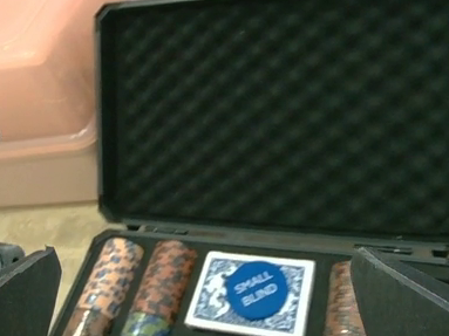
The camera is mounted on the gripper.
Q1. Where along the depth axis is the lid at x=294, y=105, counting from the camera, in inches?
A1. 17.1 in, roughly.

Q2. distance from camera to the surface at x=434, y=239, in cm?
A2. Around 39.7 cm.

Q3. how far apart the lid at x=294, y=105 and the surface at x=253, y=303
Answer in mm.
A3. I'd say 166 mm.

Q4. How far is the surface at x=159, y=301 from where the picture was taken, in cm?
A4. I'd say 40.8 cm.

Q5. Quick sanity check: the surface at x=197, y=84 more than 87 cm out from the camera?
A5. No

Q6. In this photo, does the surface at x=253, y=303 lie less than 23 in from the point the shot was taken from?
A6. Yes

